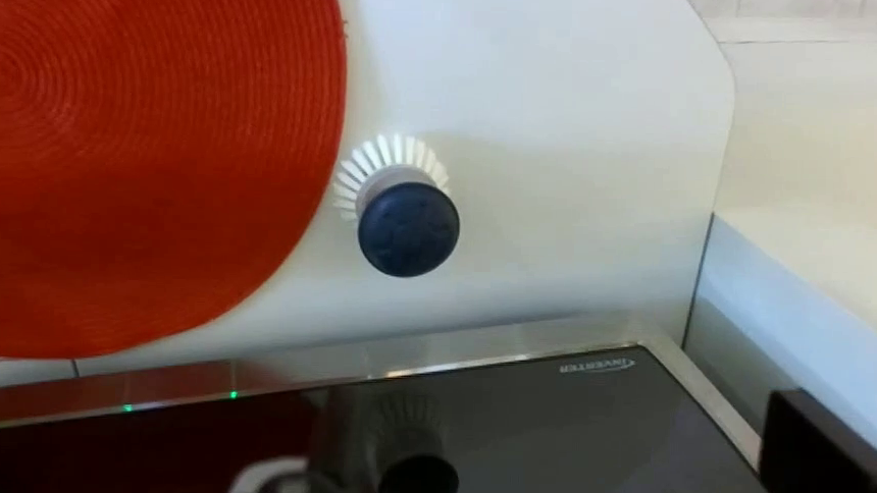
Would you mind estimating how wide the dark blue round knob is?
56mm
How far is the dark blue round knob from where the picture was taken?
411mm
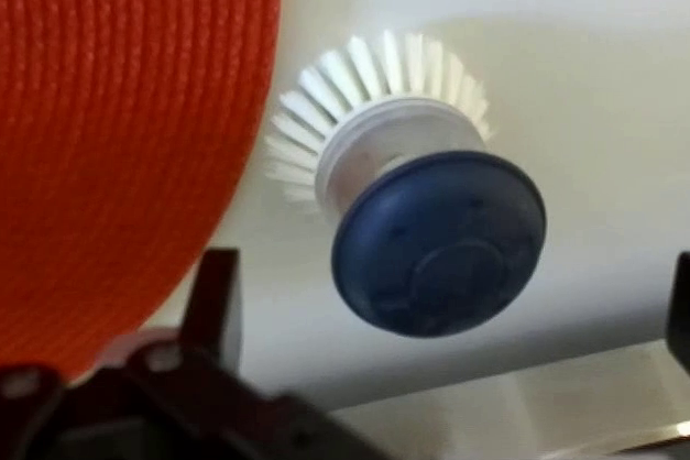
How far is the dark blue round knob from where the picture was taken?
198mm
